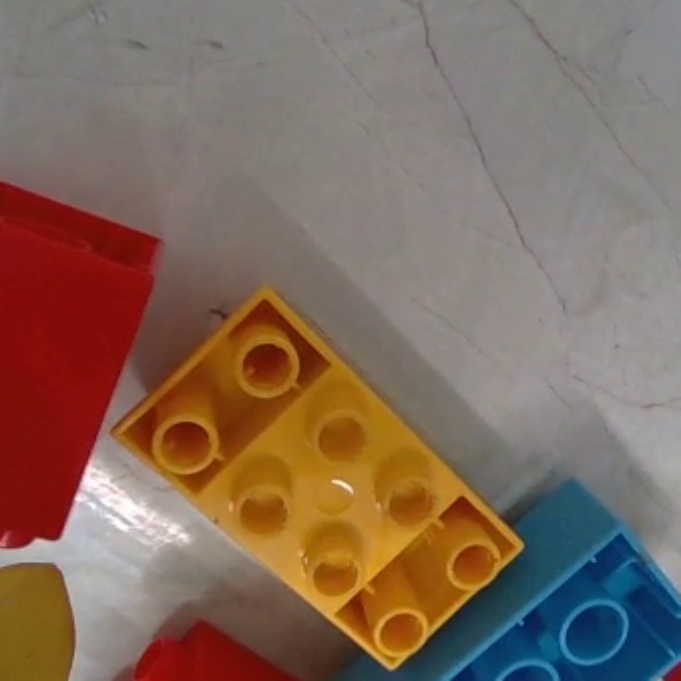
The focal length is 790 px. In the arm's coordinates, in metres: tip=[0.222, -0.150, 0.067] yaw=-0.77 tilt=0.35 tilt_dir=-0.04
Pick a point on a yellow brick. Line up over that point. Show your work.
Yellow brick: pixel (320, 497)
Where the gripper would land: (324, 490)
Gap right in the image: about -0.001 m
Gap up in the image: about -0.001 m
Image right, in the arm's axes = (cos(yaw), sin(yaw)) = (cos(-0.77), sin(-0.77)) = (0.718, -0.696)
Image up, in the arm's axes = (-sin(yaw), cos(yaw)) = (0.696, 0.718)
Move = gap right * image right + gap up * image up = -0.001 * (0.718, -0.696) + (-0.001) * (0.696, 0.718) = (-0.001, 0.000) m
Target = tip + move = (0.222, -0.150) + (-0.001, 0.000) = (0.221, -0.150) m
Distance to move = sqrt((-0.001)^2 + 0.000^2) = 0.001 m
Lined up already (within 0.02 m)? 0.001 < 0.02, so yes
